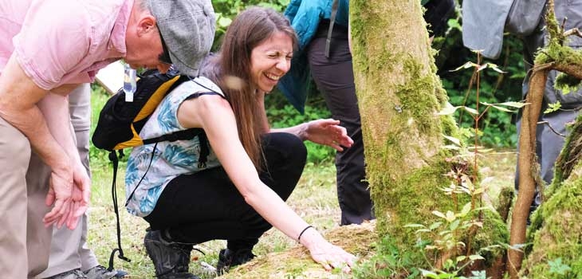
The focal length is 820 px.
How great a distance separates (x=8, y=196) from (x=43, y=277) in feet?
2.49

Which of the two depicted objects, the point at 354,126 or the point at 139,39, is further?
the point at 354,126

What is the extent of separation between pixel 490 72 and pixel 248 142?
5.82m

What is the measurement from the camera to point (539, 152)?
454cm

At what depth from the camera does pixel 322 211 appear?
216 inches

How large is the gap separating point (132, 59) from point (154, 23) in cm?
16

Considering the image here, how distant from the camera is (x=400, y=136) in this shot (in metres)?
2.73

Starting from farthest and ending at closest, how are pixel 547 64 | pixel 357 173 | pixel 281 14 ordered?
pixel 357 173 > pixel 281 14 > pixel 547 64

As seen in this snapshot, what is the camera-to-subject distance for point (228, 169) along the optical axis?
3.20 metres

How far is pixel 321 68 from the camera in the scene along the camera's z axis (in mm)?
4281

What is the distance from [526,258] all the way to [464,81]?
21.7 ft

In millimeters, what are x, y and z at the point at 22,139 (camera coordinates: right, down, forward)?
(-882, 1, 2711)

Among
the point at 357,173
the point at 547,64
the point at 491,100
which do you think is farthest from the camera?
the point at 491,100

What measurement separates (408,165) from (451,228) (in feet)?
1.29

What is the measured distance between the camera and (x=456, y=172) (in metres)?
2.70

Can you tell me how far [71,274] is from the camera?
11.4 feet

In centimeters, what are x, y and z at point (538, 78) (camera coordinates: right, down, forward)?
(74, -18, 247)

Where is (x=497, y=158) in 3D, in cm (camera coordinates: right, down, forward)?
(189, 17, 758)

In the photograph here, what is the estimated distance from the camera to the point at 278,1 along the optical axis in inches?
301

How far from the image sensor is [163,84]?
11.3 feet

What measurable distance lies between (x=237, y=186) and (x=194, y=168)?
48cm

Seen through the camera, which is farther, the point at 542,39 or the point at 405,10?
the point at 542,39

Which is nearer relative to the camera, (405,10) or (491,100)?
(405,10)
